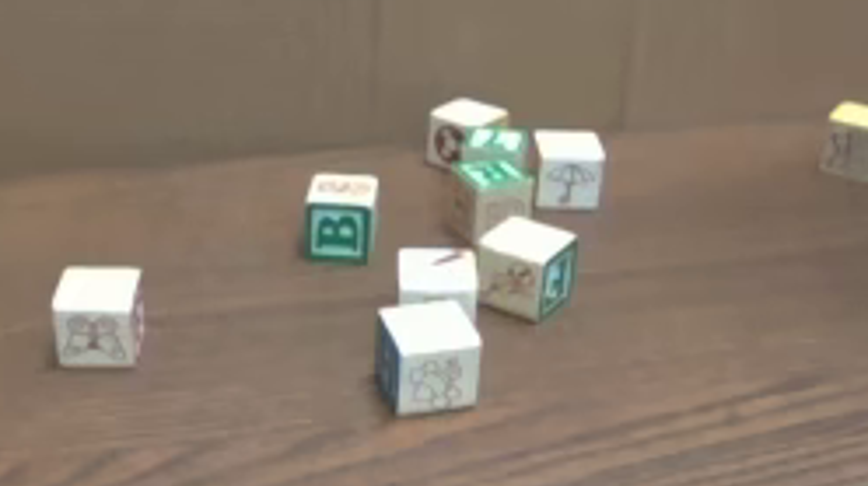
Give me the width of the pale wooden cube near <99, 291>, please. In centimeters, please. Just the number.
3.4
